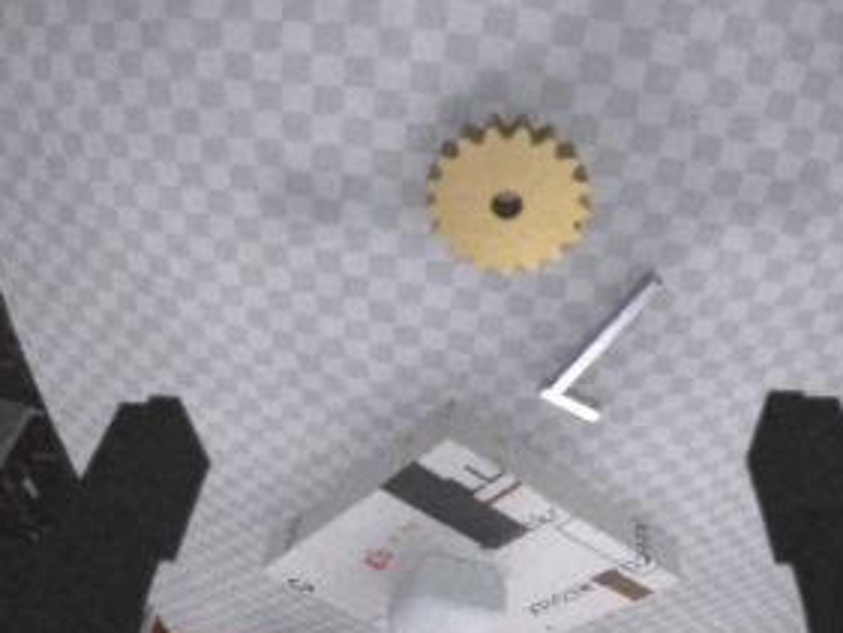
Measured against the claw, the spot at pixel (157, 370) lies left.
The side offset from the fingertips to the charger works out to 20 millimeters left.
Distance from the claw tips to the box at (478, 520) is estimated at 149 millimeters.
To line the gripper up with the hex key, it needs to move 35 millimeters right.
The gap between the jaw tips and the gear is about 84 millimeters.
